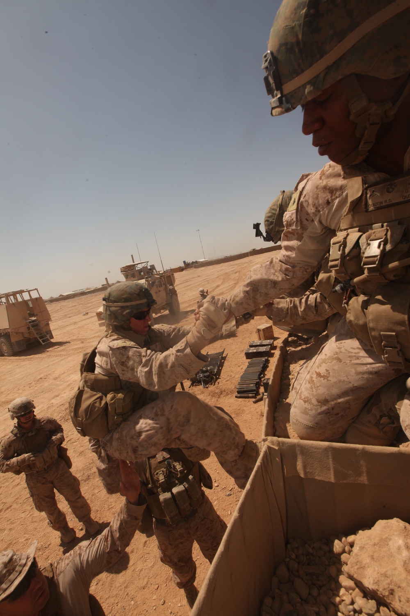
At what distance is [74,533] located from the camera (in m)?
3.92

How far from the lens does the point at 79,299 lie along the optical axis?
37.1 meters

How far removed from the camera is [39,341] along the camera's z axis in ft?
48.4

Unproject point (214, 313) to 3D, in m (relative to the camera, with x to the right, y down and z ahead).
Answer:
(0.07, 0.04, 2.57)

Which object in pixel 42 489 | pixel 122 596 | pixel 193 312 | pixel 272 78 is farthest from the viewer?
pixel 193 312

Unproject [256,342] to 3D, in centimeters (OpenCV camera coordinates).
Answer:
(117, 78, 725)

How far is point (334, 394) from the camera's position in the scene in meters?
2.23

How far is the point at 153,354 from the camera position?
101 inches

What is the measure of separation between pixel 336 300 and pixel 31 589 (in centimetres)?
249

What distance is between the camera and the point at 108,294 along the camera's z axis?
2.88m

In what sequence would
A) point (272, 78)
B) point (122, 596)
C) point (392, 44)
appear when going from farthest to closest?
1. point (122, 596)
2. point (272, 78)
3. point (392, 44)

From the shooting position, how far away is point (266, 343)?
7.00 meters

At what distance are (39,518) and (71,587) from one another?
2.96 m

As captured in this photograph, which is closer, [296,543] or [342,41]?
[342,41]

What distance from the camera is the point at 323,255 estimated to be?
8.04 feet

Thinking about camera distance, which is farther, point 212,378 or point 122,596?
point 212,378

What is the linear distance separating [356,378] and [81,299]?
38183mm

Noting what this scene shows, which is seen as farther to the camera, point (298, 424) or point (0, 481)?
point (0, 481)

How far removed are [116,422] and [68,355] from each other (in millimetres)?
10493

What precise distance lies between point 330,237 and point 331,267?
52 cm

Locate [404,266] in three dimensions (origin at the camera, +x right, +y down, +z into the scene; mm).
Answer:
(1003, -210, 1600)

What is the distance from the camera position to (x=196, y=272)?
1293 inches

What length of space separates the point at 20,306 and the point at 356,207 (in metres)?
15.1
